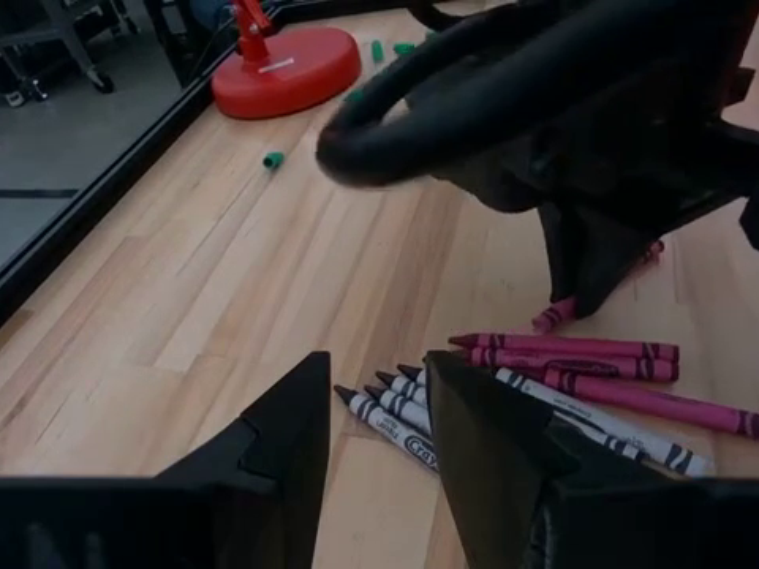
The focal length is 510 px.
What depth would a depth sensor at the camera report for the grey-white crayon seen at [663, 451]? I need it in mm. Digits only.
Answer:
183
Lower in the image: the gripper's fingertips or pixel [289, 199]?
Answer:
the gripper's fingertips
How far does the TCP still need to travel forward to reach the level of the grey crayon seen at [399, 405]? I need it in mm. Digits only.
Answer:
92
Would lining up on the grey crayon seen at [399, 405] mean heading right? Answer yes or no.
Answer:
yes
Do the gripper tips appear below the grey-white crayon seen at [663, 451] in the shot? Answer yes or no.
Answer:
no
